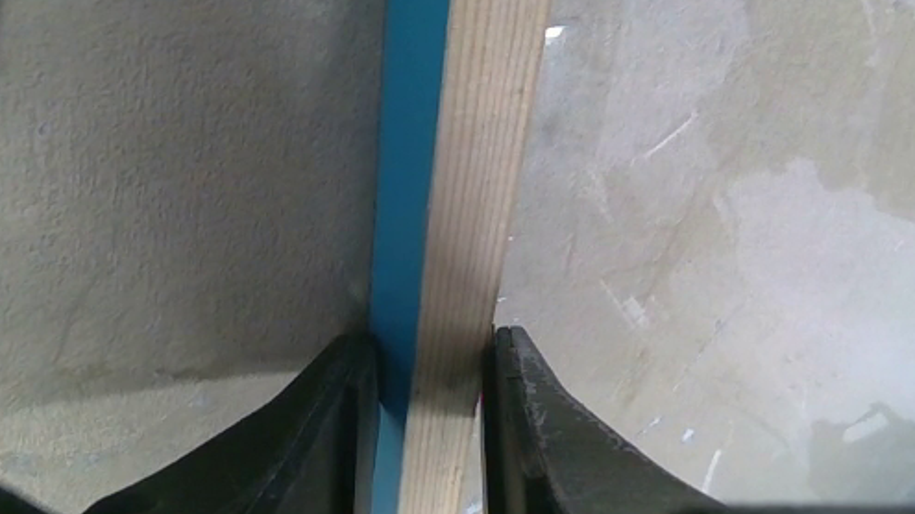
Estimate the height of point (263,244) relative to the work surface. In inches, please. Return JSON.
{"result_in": 0.0}

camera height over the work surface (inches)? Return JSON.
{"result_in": 3.9}

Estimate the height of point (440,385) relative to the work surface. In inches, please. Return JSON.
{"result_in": 0.7}

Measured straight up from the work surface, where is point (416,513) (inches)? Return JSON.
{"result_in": 0.8}

